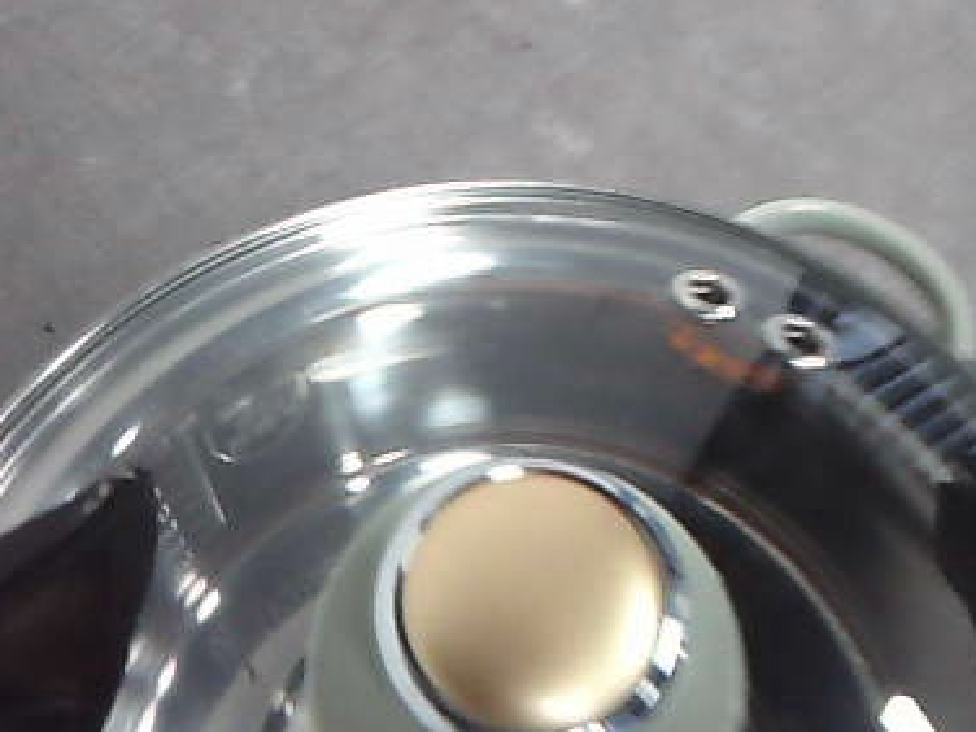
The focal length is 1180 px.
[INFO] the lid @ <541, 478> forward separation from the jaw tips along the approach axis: 2 inches
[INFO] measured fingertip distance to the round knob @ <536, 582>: 2 inches
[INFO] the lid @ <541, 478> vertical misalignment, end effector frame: 1 inch down
